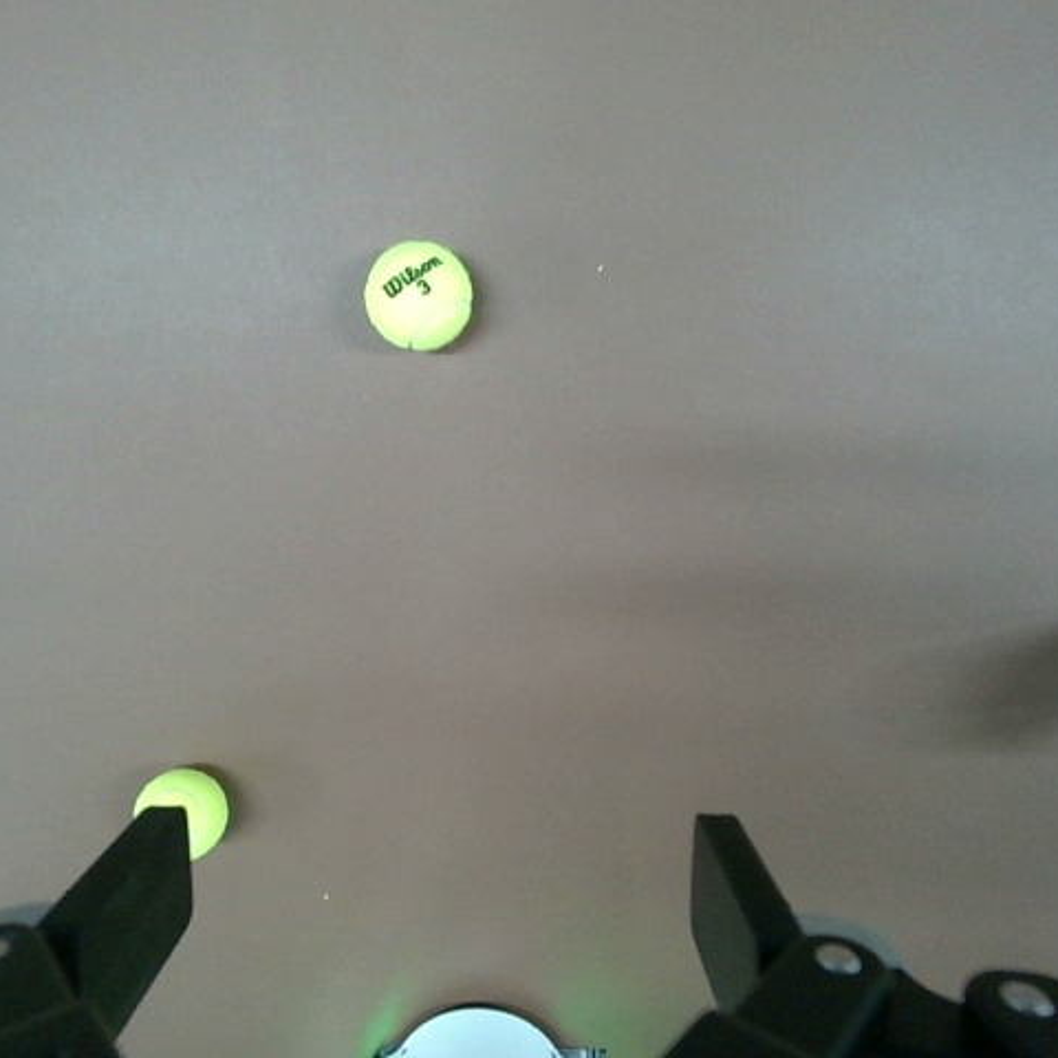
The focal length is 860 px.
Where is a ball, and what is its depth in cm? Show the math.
Position in the image: (417, 296)
Endpoints: (417, 241), (417, 349)
Span in the image = 349 − 241 = 108 px
Real span ≈ 6.6 cm
Distance = focal length × real span / span in the image = 860 × 6.6 / 108 = 52.6 cm
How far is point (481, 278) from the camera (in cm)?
58.3
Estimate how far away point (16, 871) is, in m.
0.692
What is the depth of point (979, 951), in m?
0.701
